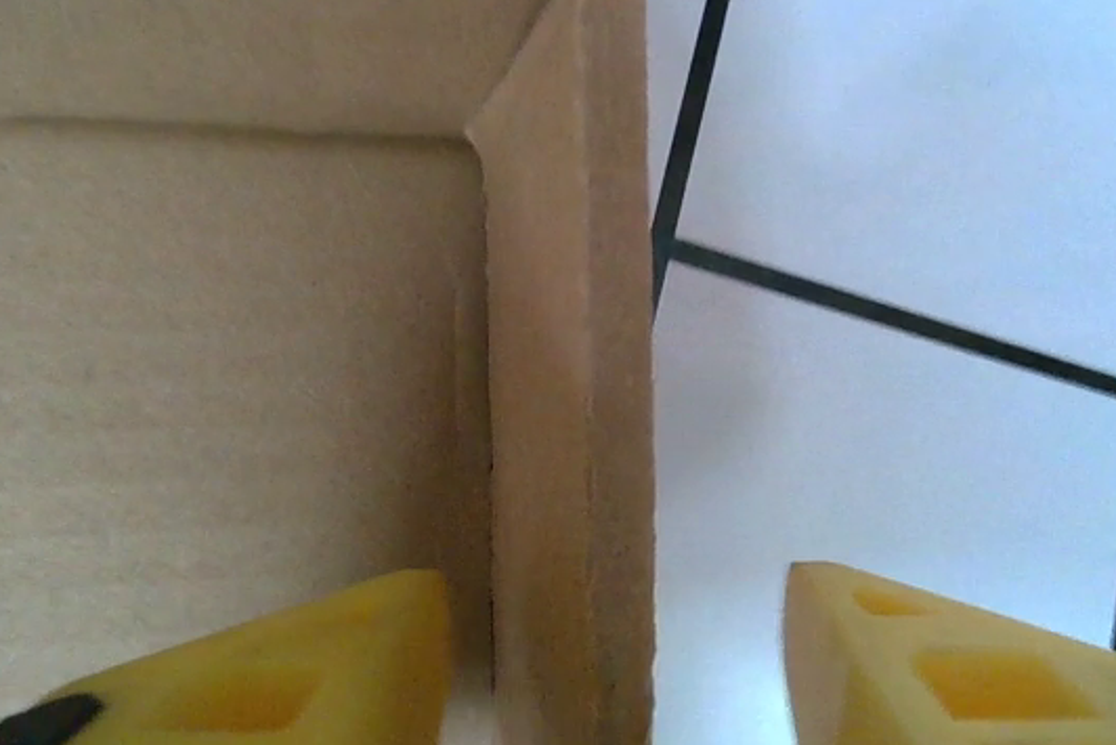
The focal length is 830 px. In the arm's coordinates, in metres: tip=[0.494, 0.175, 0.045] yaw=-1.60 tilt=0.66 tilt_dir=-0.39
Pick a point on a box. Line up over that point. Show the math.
Box: at (288, 254)
Where the gripper would land: (560, 569)
Gap right in the picture ≈ -0.038 m
Gap up in the picture ≈ 0.043 m
Picture right, in the arm's axes = (cos(yaw), sin(yaw)) = (cos(-1.60), sin(-1.60)) = (-0.029, -1.000)
Picture up, in the arm's axes = (-sin(yaw), cos(yaw)) = (1.000, -0.029)
Move = gap right * picture right + gap up * picture up = -0.038 * (-0.029, -1.000) + 0.043 * (1.000, -0.029) = (0.044, 0.037) m
Target = tip + move = (0.494, 0.175) + (0.044, 0.037) = (0.538, 0.212) m
Distance to move = sqrt(0.044^2 + 0.037^2) = 0.057 m
Lined up before moving (within 0.02 m)? 0.057 >= 0.02, so no
